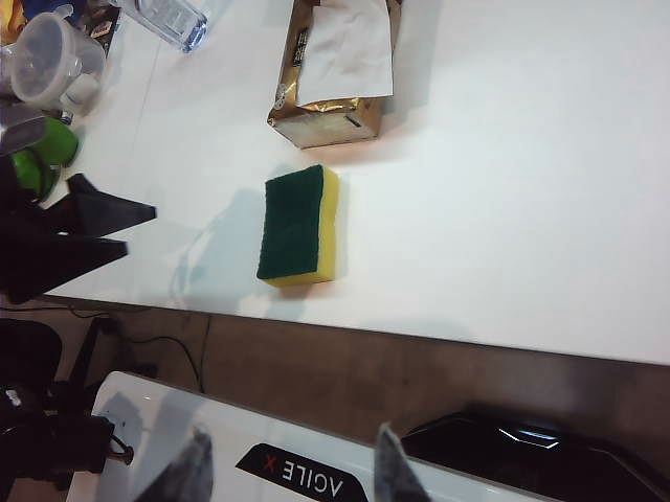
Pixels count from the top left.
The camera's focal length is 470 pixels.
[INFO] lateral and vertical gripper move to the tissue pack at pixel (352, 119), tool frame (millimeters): 11 to the right, then 39 down
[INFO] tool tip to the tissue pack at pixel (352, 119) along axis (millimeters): 352
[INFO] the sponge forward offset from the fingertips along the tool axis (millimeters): 336
